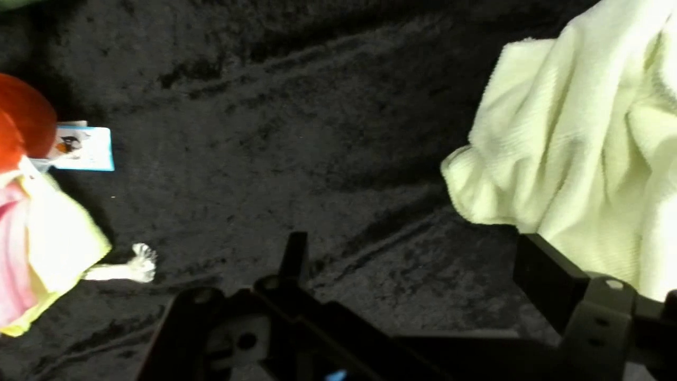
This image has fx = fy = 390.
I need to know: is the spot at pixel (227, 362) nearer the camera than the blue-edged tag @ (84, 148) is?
Yes.
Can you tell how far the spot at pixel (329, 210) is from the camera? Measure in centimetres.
28.7 centimetres or so.
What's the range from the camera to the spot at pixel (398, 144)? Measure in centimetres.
I'd estimate 26.5 centimetres.
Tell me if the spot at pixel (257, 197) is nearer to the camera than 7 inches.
No.
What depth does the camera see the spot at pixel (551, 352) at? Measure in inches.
3.2 inches, roughly.
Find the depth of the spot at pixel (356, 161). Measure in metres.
About 0.273 metres.
